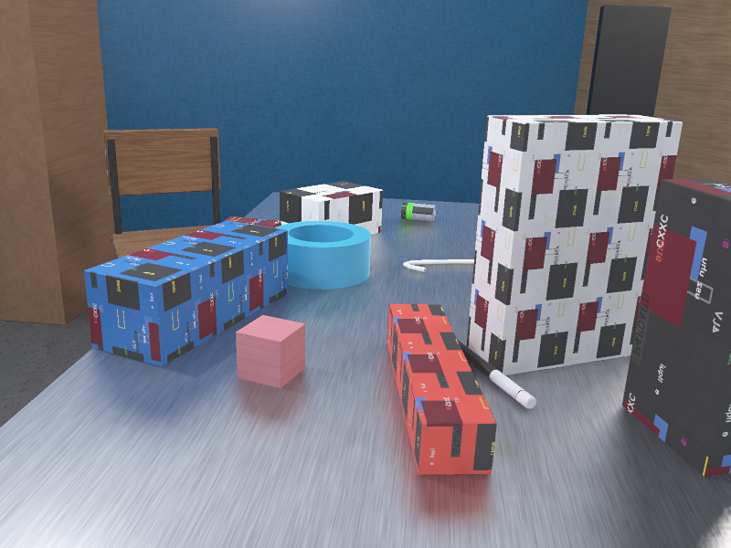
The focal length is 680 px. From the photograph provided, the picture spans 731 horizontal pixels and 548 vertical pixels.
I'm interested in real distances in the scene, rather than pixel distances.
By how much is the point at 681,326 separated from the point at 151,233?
242.6 centimetres

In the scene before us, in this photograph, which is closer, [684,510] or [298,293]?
[684,510]

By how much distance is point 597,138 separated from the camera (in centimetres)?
52.1

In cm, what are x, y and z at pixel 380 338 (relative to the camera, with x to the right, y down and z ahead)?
(1.4, 5.9, 62.7)

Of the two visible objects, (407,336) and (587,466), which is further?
(407,336)

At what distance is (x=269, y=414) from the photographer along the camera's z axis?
19.44 inches

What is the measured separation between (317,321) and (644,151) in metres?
0.328

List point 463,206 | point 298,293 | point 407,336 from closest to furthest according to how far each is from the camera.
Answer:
point 407,336 → point 298,293 → point 463,206

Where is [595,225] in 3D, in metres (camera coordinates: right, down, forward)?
(0.185, -0.039, 0.547)

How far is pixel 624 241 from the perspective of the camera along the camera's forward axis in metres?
0.564

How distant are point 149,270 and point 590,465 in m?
0.373

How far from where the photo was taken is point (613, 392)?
0.543 m

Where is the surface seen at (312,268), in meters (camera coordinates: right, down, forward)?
(-0.058, -0.005, 0.739)

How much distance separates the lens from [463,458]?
0.427m

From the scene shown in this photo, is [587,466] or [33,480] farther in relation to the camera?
[587,466]

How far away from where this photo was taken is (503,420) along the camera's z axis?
49.6cm

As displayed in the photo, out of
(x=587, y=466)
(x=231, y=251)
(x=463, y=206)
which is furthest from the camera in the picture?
(x=463, y=206)

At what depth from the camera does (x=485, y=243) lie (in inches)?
22.09

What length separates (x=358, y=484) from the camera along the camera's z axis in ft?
1.373

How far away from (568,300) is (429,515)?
9.62 inches

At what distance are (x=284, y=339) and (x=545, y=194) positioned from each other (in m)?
0.228

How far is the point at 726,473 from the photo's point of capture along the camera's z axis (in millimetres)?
441

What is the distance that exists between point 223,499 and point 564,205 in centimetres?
32.9
